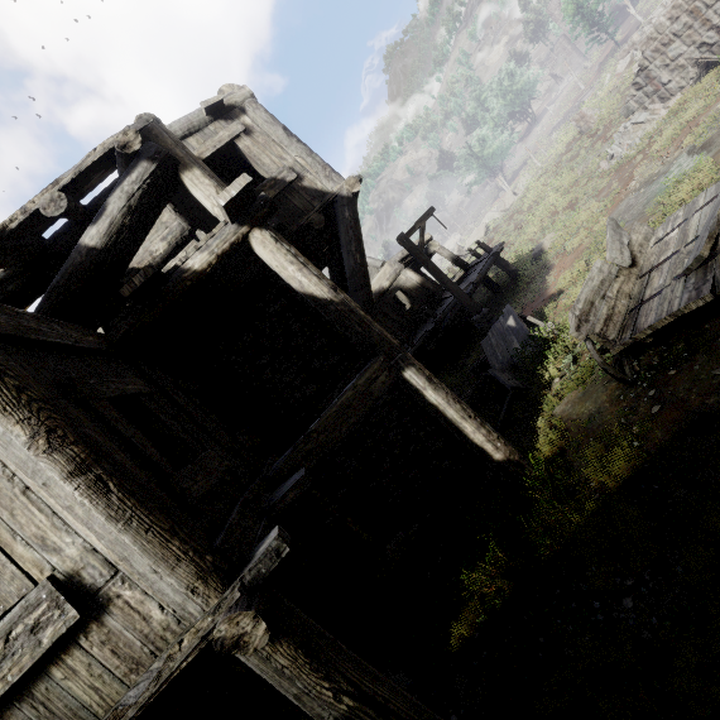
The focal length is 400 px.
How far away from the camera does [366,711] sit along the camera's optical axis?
271 centimetres

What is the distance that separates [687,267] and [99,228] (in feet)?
22.6

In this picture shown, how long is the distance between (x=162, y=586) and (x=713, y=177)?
1107 centimetres

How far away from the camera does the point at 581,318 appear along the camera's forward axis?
5029mm

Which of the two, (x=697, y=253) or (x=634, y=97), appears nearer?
(x=697, y=253)

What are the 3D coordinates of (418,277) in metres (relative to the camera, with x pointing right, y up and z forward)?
(2.83, 3.89, 18.79)

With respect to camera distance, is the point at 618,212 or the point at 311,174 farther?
the point at 618,212

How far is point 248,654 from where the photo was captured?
8.42 feet

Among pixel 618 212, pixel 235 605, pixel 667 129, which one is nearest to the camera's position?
pixel 235 605

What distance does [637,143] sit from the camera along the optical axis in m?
15.0

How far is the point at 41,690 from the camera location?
2666 mm

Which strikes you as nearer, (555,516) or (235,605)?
(235,605)

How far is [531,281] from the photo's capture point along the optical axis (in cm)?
1553

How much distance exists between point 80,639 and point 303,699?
4.93ft

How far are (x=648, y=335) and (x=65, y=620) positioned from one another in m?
5.96

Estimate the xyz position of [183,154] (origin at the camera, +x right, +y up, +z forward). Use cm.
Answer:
(-231, 272, 546)

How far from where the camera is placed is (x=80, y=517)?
272cm

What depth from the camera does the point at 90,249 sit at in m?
5.09

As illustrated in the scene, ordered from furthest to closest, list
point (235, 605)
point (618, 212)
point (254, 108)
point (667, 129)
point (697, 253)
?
1. point (667, 129)
2. point (618, 212)
3. point (254, 108)
4. point (697, 253)
5. point (235, 605)

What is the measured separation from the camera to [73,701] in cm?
267

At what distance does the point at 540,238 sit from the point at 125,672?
21728 millimetres

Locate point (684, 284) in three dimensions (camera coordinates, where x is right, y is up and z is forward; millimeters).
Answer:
(3588, 833, 4289)

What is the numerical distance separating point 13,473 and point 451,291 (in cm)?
1173
